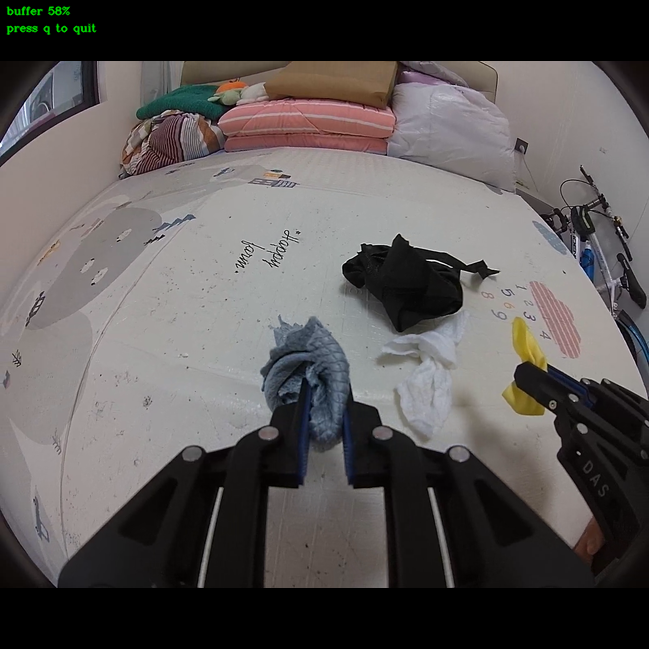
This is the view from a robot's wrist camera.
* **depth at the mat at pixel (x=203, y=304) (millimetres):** 244
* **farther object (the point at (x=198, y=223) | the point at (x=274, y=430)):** point at (x=198, y=223)
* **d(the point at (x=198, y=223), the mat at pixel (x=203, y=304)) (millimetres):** 167
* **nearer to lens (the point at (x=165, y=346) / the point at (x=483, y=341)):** point at (x=165, y=346)
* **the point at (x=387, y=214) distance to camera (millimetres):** 390
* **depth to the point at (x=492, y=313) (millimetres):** 269
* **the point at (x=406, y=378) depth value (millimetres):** 202
